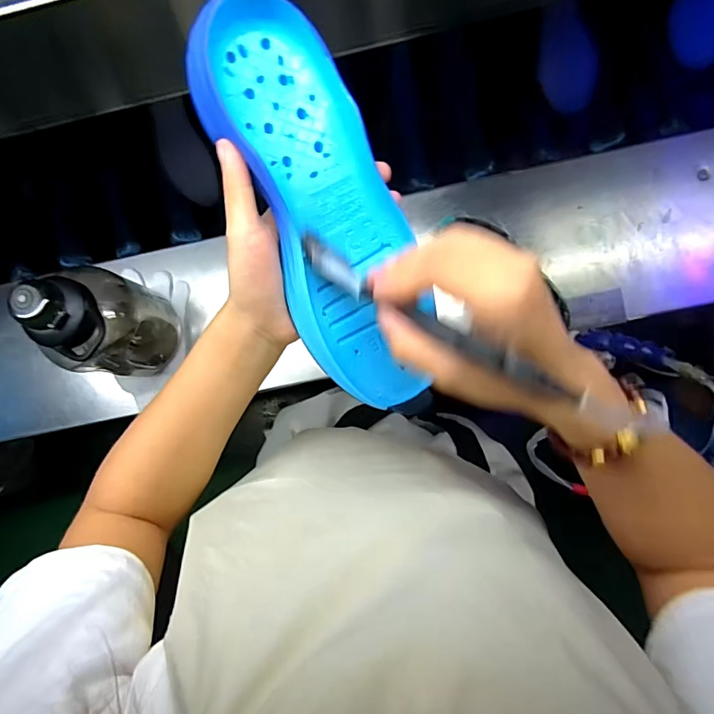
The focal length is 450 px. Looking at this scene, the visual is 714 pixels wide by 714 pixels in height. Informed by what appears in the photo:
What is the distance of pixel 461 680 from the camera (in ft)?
0.53

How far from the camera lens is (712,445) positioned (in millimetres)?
481

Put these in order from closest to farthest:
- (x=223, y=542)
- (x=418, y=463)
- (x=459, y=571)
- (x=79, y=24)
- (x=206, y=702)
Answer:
(x=206, y=702) → (x=459, y=571) → (x=223, y=542) → (x=418, y=463) → (x=79, y=24)

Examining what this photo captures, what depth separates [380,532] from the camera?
0.24 m

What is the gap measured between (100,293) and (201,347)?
0.31m

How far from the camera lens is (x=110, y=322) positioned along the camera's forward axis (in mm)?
521

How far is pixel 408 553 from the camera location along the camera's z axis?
0.23 m

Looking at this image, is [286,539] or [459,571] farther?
[286,539]

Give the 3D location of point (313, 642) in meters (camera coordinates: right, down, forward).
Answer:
(-0.019, 0.120, 0.182)

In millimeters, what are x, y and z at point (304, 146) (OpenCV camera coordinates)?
(-33, -127, 276)

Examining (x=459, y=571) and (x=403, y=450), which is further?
(x=403, y=450)

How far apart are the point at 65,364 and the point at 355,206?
0.44 metres

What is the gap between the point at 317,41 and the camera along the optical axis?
260mm

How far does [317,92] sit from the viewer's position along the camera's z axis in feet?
0.91

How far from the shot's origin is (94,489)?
30.7cm

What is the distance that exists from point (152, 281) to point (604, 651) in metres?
0.67

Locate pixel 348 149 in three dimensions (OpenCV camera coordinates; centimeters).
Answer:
(-0.7, -12.8, 28.3)

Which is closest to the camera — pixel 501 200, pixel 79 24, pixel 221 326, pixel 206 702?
pixel 206 702

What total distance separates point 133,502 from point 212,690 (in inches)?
6.46

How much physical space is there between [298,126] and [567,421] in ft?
0.77

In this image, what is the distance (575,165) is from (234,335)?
59.7 centimetres

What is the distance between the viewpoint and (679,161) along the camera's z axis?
670mm

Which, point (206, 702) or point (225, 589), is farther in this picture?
point (225, 589)
